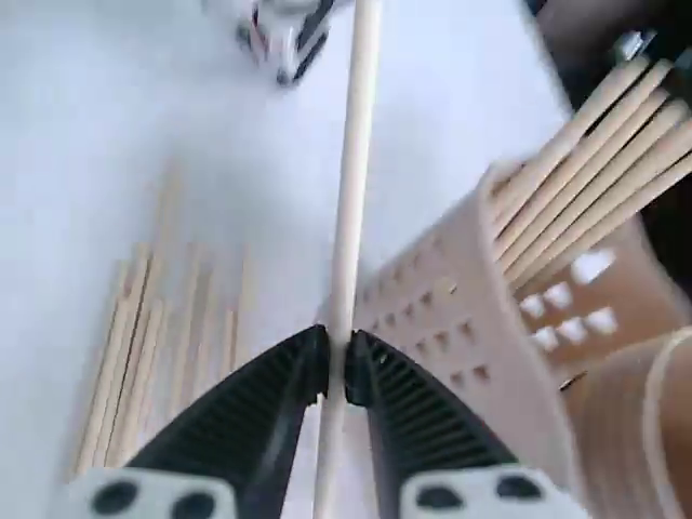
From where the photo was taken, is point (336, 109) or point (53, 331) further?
point (336, 109)

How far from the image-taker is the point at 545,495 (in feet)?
0.245

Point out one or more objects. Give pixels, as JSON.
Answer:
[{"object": "beige slotted plastic basket", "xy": [454, 314]}]

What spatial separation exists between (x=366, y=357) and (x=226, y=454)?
44 millimetres

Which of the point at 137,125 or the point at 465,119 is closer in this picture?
the point at 137,125

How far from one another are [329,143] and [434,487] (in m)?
0.259

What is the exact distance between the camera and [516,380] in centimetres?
15.6

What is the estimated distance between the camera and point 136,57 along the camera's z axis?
10.73 inches

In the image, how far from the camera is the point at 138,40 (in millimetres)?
275

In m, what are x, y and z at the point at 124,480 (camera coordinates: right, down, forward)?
(-0.036, 0.034, 0.076)

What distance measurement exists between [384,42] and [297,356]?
298 millimetres

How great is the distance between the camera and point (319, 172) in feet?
0.991

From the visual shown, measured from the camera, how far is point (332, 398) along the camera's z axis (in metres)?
0.133

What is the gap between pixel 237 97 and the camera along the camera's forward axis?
0.291m

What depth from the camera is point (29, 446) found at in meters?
0.210

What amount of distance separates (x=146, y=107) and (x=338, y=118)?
11.5 cm

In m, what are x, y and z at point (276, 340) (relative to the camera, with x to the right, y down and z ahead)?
(-0.044, 0.044, 0.266)
